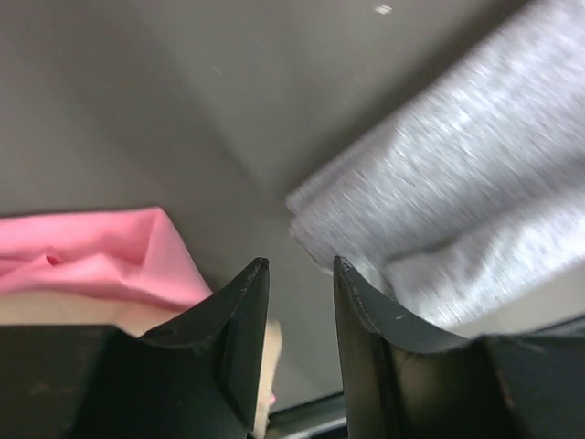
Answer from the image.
Which is nearer to us in this shot, the spot at <341, 373> or the spot at <130, 114>?
Answer:
The spot at <341, 373>.
Which is closer to where the photo was taken from, the spot at <507, 119> or the spot at <478, 407>?
Answer:
The spot at <478, 407>.
Determine the additional camera distance of the spot at <237, 210> over the spot at <183, 112>. Give it in cm.
Answer:
2.8 centimeters.
I want to know how far the spot at <462, 259> is from the camera. Give it in cm.
Answer:
15.1 centimeters.
what's the real distance the spot at <478, 407> to the spot at <462, 259>
Give it in cm.
Answer:
13.2 centimeters.
What is the Euclidean distance between the spot at <507, 119> and the spot at <237, 210> in cm?
Answer:
12.5 centimeters.
